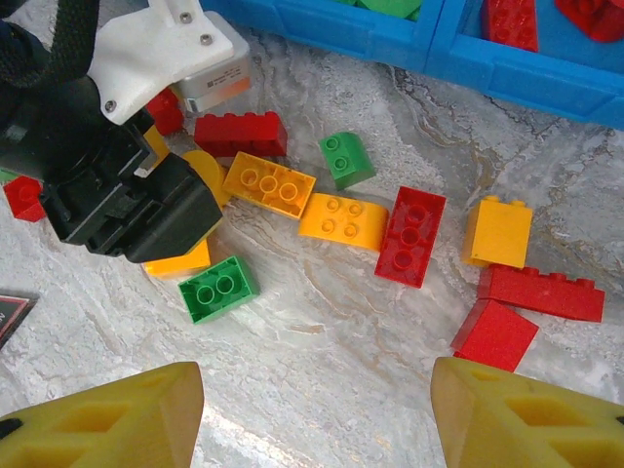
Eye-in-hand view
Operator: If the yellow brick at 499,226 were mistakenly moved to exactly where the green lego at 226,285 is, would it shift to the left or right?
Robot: left
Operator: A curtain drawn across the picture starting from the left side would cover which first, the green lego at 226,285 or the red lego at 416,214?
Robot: the green lego
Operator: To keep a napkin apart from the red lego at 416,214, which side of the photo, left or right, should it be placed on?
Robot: left
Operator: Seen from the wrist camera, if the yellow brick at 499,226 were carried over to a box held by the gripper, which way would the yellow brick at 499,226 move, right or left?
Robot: left
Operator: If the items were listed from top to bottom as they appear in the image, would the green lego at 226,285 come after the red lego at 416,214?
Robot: yes
